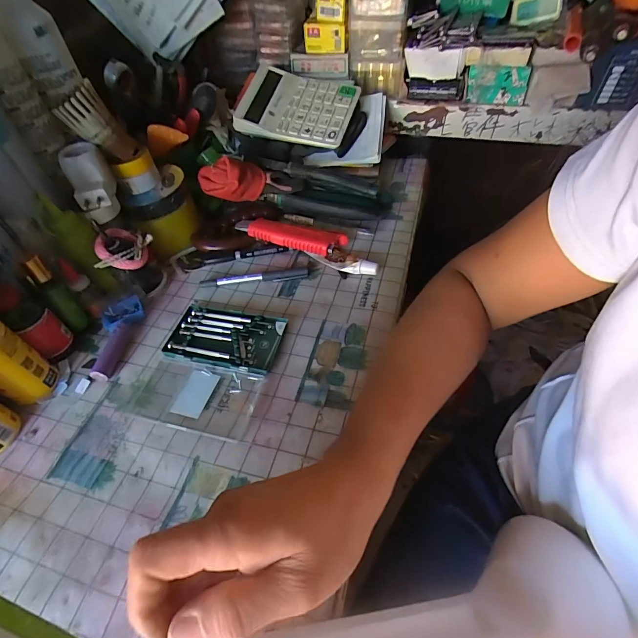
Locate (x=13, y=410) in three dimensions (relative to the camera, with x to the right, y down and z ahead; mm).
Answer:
(-297, 89, 355)

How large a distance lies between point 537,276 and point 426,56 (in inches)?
17.49

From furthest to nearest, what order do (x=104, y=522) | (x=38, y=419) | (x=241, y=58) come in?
1. (x=241, y=58)
2. (x=38, y=419)
3. (x=104, y=522)

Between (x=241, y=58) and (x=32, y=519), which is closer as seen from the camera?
(x=32, y=519)

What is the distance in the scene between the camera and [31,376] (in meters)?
0.348

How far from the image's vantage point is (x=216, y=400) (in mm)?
352

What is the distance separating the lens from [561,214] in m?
0.240

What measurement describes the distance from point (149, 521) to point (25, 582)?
0.090 meters

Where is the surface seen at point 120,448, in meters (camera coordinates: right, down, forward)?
(-0.178, 0.116, 0.328)

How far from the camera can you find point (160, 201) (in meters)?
0.444

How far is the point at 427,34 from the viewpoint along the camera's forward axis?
0.528 metres

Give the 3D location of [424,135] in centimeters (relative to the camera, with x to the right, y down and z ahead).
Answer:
(17.6, -30.7, 60.7)

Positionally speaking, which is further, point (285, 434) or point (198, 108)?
point (198, 108)

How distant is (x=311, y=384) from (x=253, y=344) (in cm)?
7.9

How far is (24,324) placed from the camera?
14.16 inches

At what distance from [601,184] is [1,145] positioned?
49.7 cm

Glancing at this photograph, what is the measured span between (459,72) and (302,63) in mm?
244

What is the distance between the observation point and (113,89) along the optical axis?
0.439 meters

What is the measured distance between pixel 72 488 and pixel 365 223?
0.441 meters

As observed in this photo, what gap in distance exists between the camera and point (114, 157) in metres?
0.420

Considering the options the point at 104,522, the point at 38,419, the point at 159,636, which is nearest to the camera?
the point at 159,636

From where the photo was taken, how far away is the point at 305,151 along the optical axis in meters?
0.558

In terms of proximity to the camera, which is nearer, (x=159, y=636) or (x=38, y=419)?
(x=159, y=636)
